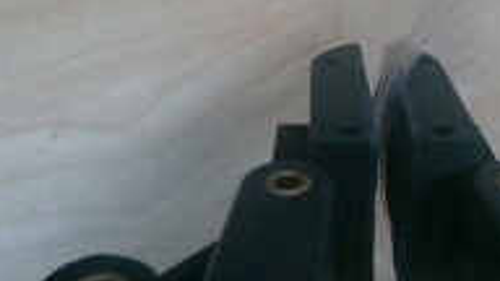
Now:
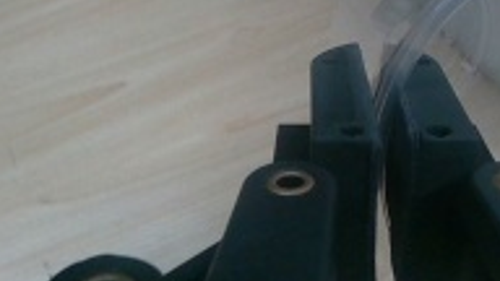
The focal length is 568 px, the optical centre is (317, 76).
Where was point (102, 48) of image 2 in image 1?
out of view
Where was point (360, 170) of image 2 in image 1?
on the gripper
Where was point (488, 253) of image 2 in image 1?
on the gripper
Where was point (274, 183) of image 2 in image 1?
on the gripper
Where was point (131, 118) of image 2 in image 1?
out of view
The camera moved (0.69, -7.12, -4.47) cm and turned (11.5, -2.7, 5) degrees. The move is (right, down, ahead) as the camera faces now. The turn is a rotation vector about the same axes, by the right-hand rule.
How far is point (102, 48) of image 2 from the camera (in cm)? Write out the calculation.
In image 1: out of view, so can't triangulate
Estimated depth ≈ 32.0 cm
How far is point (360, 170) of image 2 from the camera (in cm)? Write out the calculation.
In image 1: it moves with the camera, so can't triangulate
Estimated depth ≈ 8.2 cm
